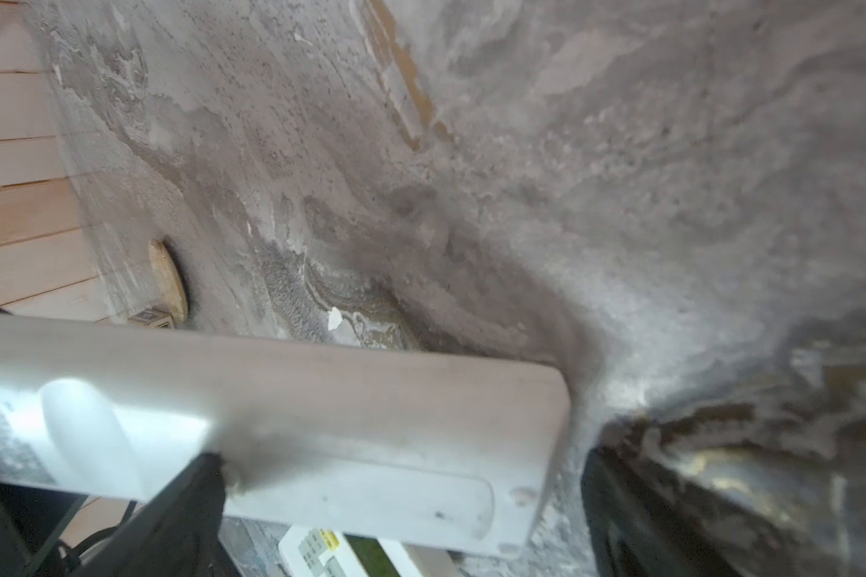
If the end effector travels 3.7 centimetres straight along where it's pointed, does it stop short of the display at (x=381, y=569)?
No.
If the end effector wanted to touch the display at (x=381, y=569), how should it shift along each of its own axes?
Left: 0.6 centimetres, down: 8.4 centimetres, forward: 2.3 centimetres.
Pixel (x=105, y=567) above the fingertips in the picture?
No.
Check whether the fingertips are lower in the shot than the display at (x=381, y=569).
No.
